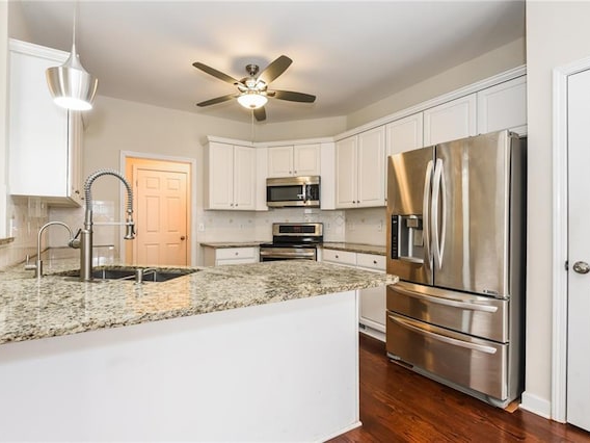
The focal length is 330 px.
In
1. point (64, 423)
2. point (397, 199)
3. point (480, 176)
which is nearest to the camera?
point (64, 423)

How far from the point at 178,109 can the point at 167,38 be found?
1.66 m

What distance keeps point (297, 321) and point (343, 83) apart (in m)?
2.79

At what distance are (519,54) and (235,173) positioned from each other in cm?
315

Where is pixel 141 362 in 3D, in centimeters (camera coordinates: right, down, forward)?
(-54, 50, 115)

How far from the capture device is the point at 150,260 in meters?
4.52

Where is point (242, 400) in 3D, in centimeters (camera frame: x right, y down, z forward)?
(-22, 75, 137)

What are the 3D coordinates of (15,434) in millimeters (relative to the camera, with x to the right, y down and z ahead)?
(-835, 633, 959)

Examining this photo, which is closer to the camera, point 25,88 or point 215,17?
point 25,88

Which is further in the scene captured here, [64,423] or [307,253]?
[307,253]

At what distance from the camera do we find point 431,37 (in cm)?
264

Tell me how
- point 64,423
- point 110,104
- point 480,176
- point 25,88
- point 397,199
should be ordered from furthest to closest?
1. point 110,104
2. point 397,199
3. point 480,176
4. point 25,88
5. point 64,423

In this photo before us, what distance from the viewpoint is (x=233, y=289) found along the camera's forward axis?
1.25 metres

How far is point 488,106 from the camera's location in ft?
8.42

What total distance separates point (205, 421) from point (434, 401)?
1555 mm

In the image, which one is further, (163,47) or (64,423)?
(163,47)

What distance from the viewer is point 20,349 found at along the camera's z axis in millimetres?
966

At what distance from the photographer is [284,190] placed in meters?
4.30

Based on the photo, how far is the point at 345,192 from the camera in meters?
4.00

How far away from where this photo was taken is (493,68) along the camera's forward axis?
9.39 feet

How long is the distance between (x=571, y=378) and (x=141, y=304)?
228 centimetres

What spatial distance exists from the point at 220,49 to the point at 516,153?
2363 millimetres

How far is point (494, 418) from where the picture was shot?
1951 mm
